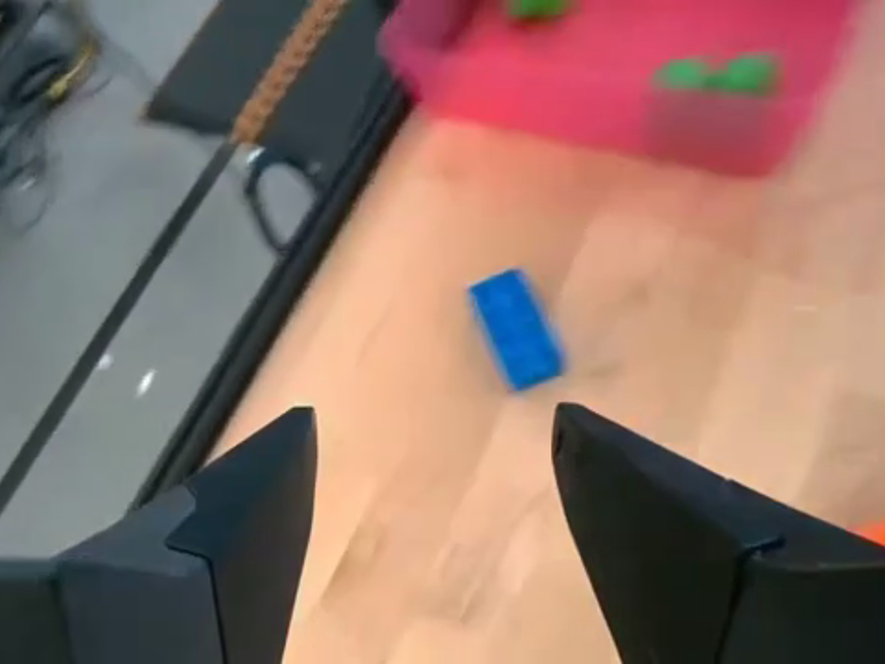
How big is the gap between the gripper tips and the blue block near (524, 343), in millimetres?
221 mm
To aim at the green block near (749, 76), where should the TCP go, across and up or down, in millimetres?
Right 186 mm, then up 79 mm
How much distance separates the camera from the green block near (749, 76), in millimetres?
315 mm
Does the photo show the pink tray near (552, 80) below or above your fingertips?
Above
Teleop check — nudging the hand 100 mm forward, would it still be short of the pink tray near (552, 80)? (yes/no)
Yes
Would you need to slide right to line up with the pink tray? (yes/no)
Yes
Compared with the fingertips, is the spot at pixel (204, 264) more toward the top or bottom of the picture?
Top
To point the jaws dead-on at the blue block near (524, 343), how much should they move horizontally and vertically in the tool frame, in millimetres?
Right 67 mm, then down 57 mm
